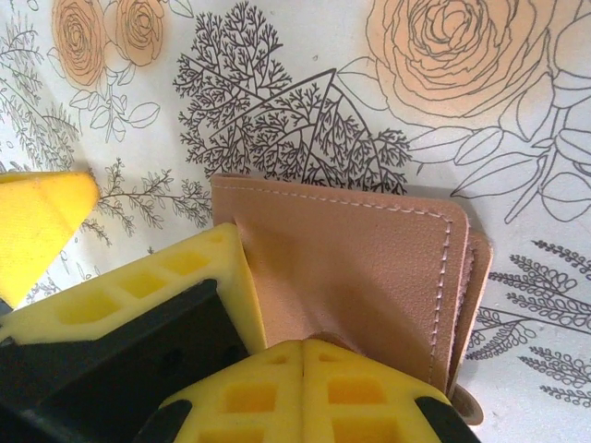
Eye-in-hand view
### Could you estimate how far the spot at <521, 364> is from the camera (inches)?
3.3 inches.

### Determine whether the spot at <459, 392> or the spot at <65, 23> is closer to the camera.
The spot at <459, 392>.

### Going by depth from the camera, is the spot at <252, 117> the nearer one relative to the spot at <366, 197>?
No.

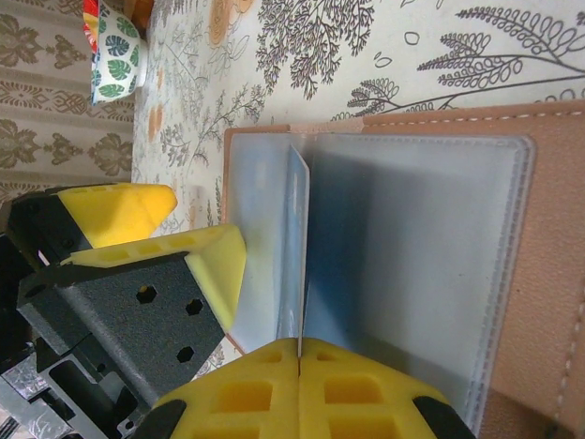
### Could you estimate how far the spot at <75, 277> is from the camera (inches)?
4.2 inches.

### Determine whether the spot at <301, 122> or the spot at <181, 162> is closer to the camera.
The spot at <301, 122>.

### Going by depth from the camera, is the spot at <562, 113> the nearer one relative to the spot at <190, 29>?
Yes.

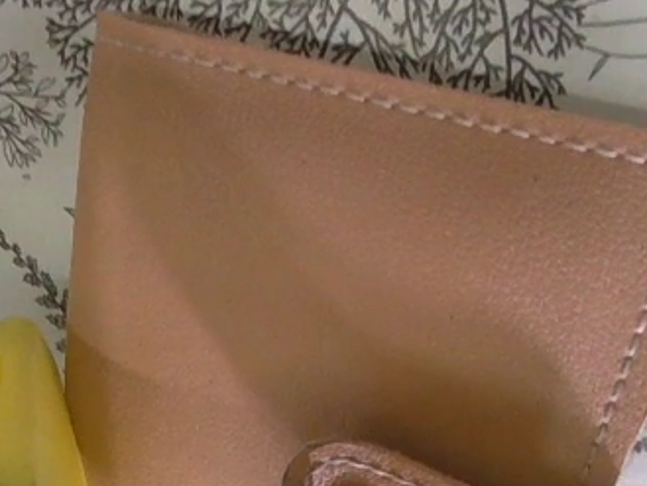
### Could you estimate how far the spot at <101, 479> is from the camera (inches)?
4.5 inches.

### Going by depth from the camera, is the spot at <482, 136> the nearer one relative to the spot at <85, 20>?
Yes.

